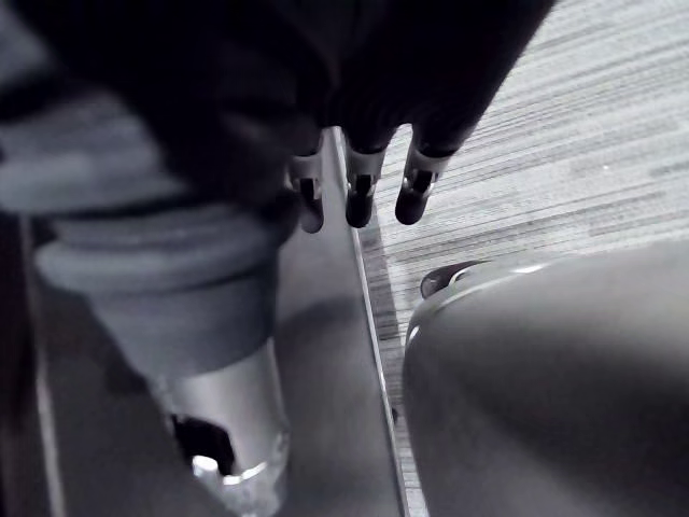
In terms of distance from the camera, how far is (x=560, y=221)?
506 mm

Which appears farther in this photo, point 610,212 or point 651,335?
point 610,212

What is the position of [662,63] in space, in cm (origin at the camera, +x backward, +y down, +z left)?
(-47.5, -31.3, -49.1)

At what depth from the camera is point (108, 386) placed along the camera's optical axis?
3.51 inches

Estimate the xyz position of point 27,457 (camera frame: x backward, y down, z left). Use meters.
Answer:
(-0.085, 0.050, 0.084)

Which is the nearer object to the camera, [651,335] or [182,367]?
[182,367]

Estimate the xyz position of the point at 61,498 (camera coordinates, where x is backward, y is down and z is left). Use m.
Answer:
(-0.087, 0.063, 0.076)

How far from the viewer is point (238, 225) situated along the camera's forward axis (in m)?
0.053

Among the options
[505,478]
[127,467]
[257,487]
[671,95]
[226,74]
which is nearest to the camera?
[226,74]

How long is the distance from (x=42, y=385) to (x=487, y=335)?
0.422ft

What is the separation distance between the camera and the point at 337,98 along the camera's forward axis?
0.075 metres

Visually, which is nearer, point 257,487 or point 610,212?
point 257,487

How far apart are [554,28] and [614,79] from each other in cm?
12.3

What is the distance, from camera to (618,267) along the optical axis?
0.122 metres

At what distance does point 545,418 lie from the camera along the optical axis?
0.118 metres

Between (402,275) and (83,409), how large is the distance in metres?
0.525

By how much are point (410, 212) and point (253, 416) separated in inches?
5.81

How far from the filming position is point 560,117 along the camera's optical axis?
1.676ft

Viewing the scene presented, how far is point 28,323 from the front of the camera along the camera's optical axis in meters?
0.073

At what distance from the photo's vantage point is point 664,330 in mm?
112

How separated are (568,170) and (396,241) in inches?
11.21

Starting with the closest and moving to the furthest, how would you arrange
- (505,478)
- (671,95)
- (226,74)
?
1. (226,74)
2. (505,478)
3. (671,95)

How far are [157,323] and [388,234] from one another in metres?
0.552
